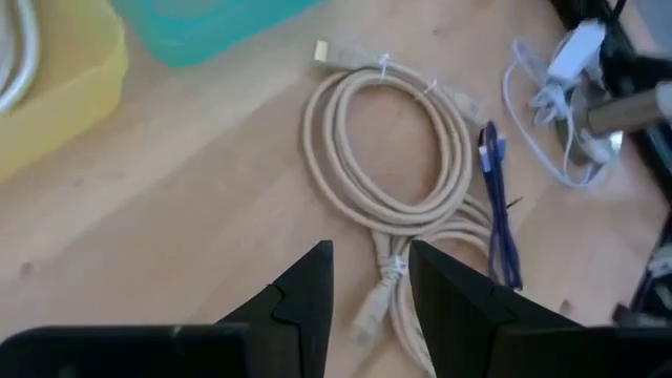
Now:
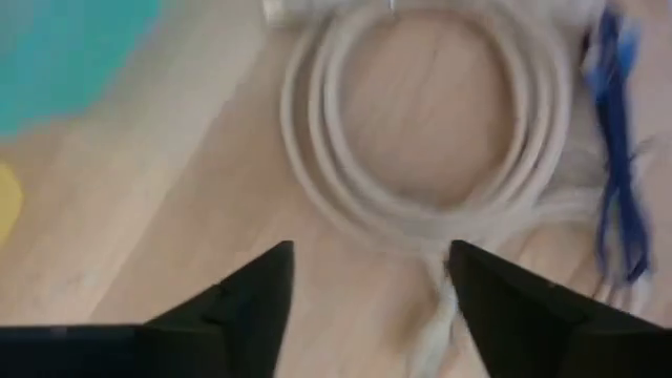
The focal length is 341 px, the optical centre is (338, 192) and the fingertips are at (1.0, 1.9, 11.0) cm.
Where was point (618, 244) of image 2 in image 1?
[502, 268]
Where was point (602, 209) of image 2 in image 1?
[490, 243]
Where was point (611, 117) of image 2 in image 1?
[495, 183]
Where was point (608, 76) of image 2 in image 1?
[492, 158]
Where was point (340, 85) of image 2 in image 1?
[347, 110]
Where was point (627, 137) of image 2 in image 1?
[504, 197]
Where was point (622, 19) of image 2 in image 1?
[498, 131]
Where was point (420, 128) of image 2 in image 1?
[386, 152]
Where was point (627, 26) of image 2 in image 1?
[500, 133]
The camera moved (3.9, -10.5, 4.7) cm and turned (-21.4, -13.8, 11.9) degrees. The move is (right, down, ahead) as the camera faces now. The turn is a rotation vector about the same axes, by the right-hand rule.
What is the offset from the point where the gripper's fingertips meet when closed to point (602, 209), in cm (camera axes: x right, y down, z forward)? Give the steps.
Match in image 1: (490, 243)
Lens distortion: small
With the camera's turn undone = (490, 243) rotated by (21.4, 13.8, -11.9) degrees = (605, 63)
Parallax in y = 63 - 209 = -146 px
Pixels from centre = 63 - 192 = -129 px
Depth = (focal length × move down - pixels from centre × move ahead) / parallax = (341 × (-10.5) - (-129) × 4.7) / (-146) = (-3580.5 - (-606.3)) / (-146) = -2974.2 / (-146) = 20.4 cm
Right of the camera ≈ 16.0 cm
Down from the camera ≈ 1.0 cm
From the fingertips = (right, down, depth) - fingertips = (16.0, 1.0, 20.4) - (1.0, 1.9, 11.0) = (15.0, -0.9, 9.4) cm
Between the fingers? no
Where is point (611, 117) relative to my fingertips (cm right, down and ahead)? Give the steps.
Match in image 1: (495, 183)
Lens distortion: small
With the camera's turn undone = (495, 183) rotated by (21.4, 13.8, -11.9) degrees = (614, -20)
Parallax in y = -20 - 117 = -137 px
Pixels from centre = -20 - 192 = -212 px
Depth = (focal length × move down - pixels from centre × move ahead) / parallax = (341 × (-10.5) - (-212) × 4.7) / (-137) = (-3580.5 - (-996.4)) / (-137) = -2584.1 / (-137) = 18.9 cm
Right of the camera ≈ 15.4 cm
Down from the camera ≈ -4.2 cm
From the fingertips = (right, down, depth) - fingertips = (15.4, -4.2, 18.9) - (1.0, 1.9, 11.0) = (14.4, -6.1, 7.9) cm
Between the fingers? no
